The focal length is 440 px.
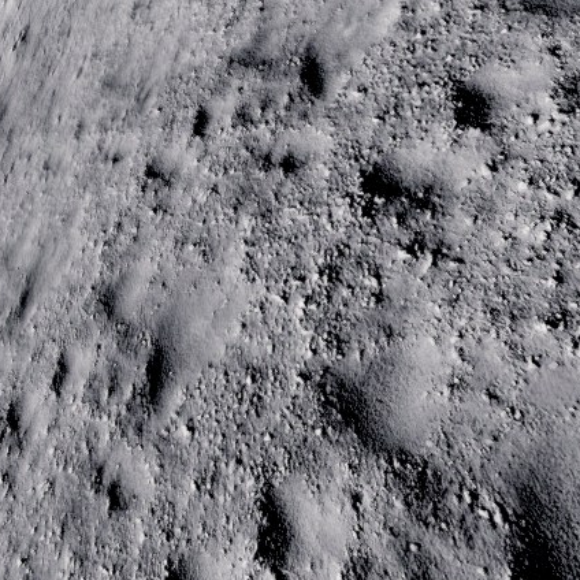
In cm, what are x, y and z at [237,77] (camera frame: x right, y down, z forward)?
(-74, -304, 696)

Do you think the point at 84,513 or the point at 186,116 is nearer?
the point at 84,513

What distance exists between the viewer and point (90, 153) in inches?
347

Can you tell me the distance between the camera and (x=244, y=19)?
25.1 feet

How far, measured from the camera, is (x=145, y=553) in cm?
382

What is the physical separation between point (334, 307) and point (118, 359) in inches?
118

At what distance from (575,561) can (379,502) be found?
121 cm

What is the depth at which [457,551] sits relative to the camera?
2.52 m

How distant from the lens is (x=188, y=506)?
3.82 m

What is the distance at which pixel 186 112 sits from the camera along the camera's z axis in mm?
7357

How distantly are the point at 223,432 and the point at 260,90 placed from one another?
15.4ft

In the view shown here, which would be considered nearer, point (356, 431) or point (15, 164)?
point (356, 431)

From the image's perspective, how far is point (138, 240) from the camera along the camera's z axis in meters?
6.47

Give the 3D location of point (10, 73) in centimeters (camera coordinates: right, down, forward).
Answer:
(-870, -661, 1524)

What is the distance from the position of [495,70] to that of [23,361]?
712 centimetres

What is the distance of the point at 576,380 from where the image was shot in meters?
2.64

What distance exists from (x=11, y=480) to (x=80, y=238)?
3.82 meters

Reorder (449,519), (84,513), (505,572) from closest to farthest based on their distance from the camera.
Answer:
(505,572) → (449,519) → (84,513)

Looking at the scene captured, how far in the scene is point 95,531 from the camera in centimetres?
430

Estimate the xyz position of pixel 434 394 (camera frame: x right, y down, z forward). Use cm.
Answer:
(107, 78, 310)

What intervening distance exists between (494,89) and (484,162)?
80 centimetres

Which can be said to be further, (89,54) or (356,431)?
(89,54)

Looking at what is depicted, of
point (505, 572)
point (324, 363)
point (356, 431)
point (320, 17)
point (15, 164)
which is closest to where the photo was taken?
point (505, 572)
